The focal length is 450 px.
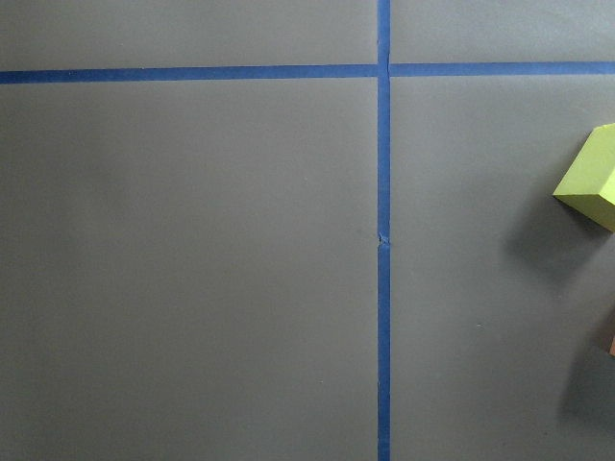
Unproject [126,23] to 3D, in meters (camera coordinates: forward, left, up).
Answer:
(0.351, 0.143, 0.165)

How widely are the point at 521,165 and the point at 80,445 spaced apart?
42.9 cm

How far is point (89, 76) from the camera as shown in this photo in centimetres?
35.4

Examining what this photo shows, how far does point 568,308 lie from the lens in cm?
36.1

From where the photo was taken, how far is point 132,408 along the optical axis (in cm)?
37.1

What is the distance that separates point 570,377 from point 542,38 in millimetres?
273

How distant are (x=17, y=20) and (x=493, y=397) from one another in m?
0.488

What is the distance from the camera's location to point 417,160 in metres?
0.355

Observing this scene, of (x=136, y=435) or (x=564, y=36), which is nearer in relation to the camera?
(x=564, y=36)

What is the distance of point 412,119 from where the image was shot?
13.90 inches

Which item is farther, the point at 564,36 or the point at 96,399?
the point at 96,399

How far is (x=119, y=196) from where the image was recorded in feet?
1.180

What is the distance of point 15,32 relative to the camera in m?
0.352

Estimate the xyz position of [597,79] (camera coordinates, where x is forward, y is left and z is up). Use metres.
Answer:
(0.349, -0.227, 0.121)

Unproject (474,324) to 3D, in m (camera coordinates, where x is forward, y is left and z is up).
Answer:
(0.363, -0.135, -0.074)

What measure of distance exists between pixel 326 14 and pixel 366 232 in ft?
0.570

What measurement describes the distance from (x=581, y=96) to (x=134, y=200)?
0.365m

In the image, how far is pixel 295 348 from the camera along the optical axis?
1.201 ft

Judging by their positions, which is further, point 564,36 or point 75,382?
point 75,382

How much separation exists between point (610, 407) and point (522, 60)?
0.955 feet

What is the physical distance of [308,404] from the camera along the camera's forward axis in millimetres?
369
